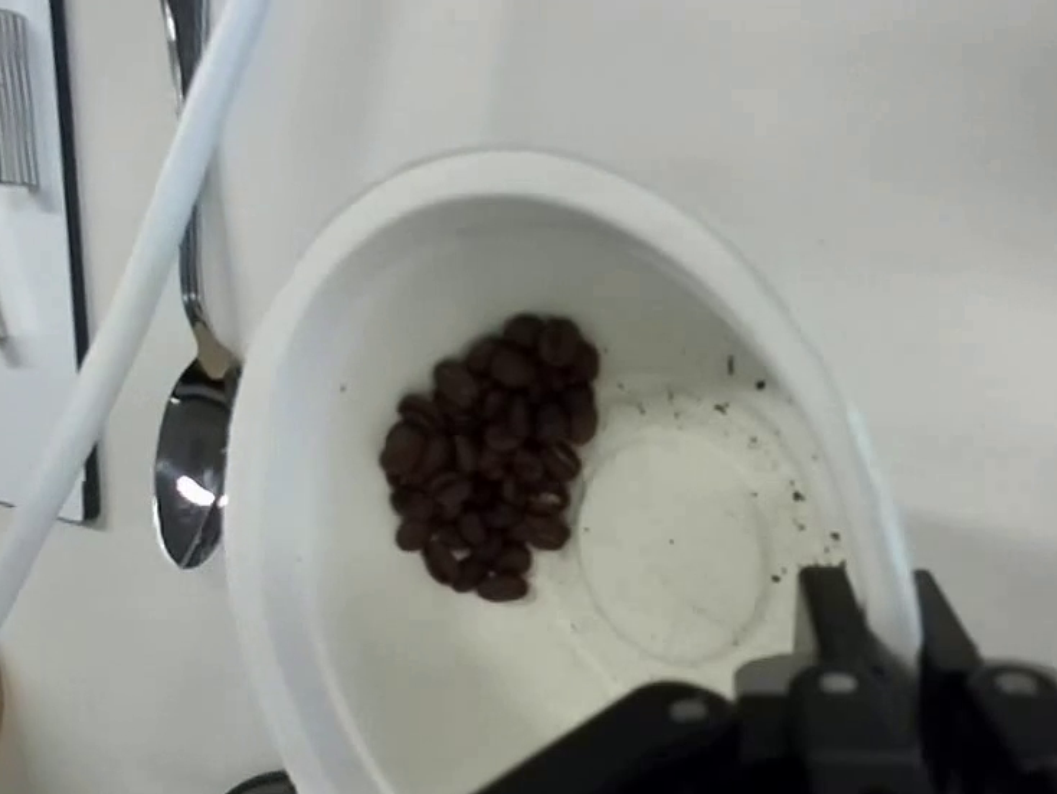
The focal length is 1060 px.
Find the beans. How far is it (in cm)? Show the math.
Position in the image: (498, 448)
Endpoints: (452, 588), (520, 312)
Apparent span = sqrt((520 - 452)^2 + (588 - 312)^2) = 284 px
Real span ≈ 6.0 cm
Distance = focal length * real span / apparent span = 1060 * 6.0 / 284 = 22.4 cm
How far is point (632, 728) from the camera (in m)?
0.116
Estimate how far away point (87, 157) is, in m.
0.380
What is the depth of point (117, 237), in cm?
38.2
